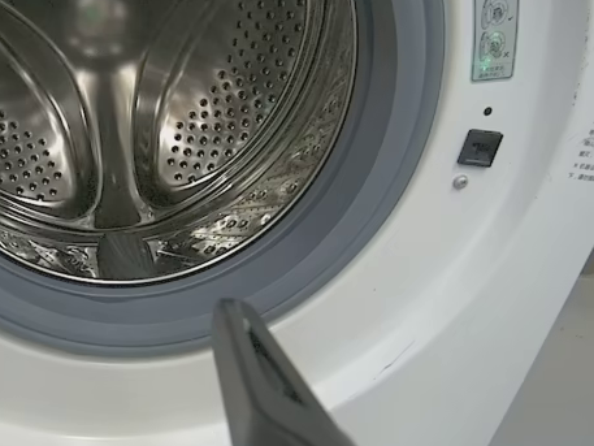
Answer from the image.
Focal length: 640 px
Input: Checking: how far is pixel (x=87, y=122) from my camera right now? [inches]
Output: 24.7 in
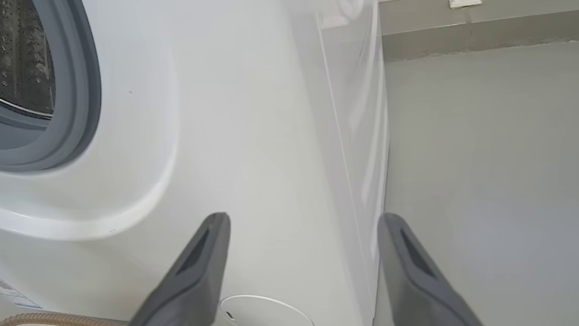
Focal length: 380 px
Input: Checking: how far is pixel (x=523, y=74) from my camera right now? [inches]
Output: 28.9 in
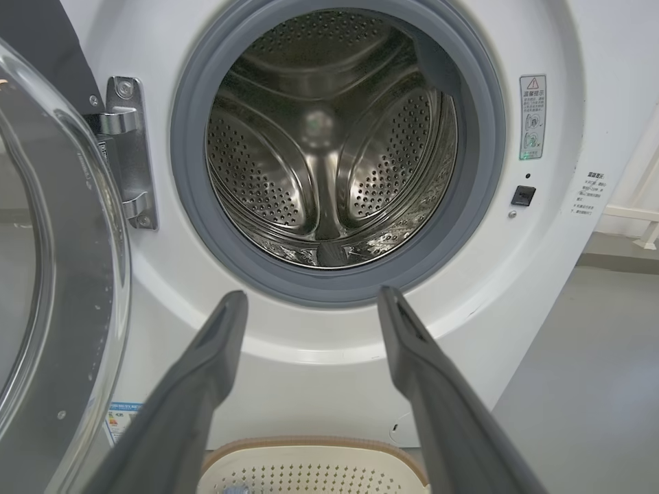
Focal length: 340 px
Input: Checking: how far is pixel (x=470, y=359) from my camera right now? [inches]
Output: 17.9 in
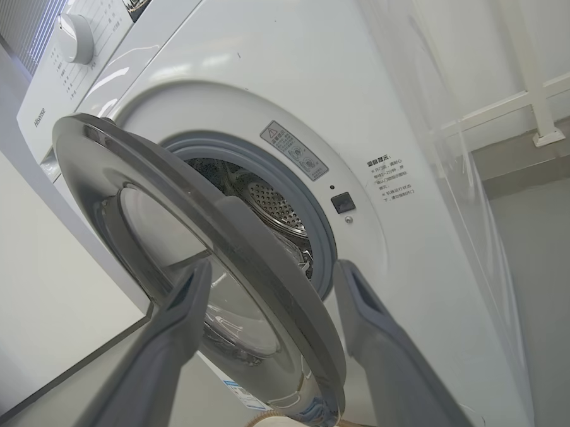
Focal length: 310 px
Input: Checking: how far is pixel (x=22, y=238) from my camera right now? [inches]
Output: 53.1 in
